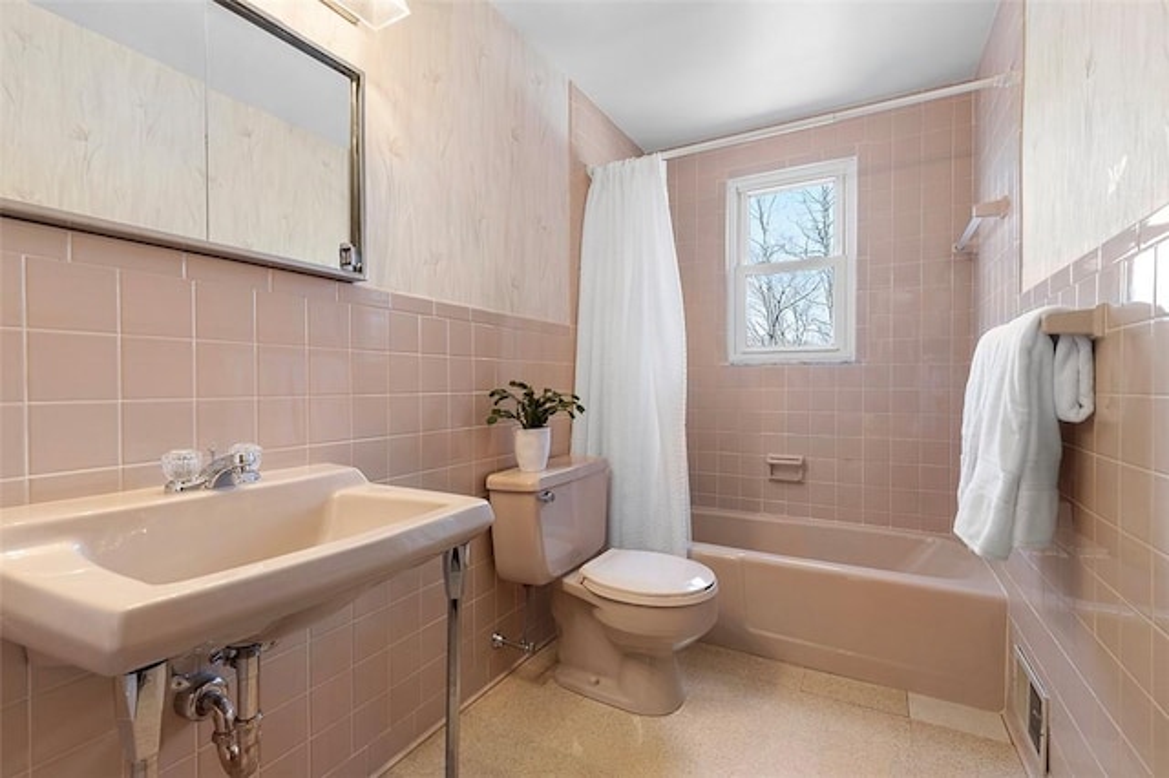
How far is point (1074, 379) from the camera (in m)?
1.014
